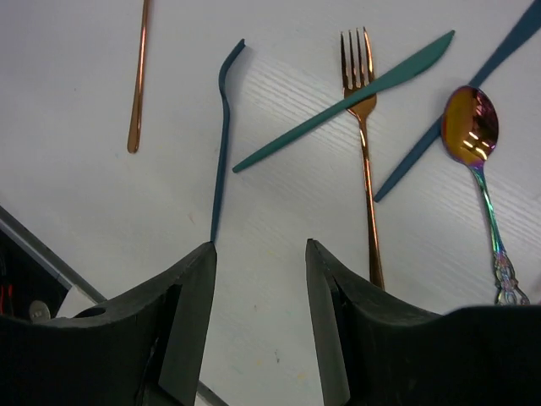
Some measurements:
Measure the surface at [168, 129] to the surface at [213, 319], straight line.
17.4 cm
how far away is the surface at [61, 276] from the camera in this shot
34.2 cm
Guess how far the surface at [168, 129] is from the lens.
29.9 cm
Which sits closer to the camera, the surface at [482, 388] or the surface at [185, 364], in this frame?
the surface at [482, 388]
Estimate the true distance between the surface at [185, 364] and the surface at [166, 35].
28.7 cm
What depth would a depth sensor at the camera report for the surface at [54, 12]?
32.8 cm
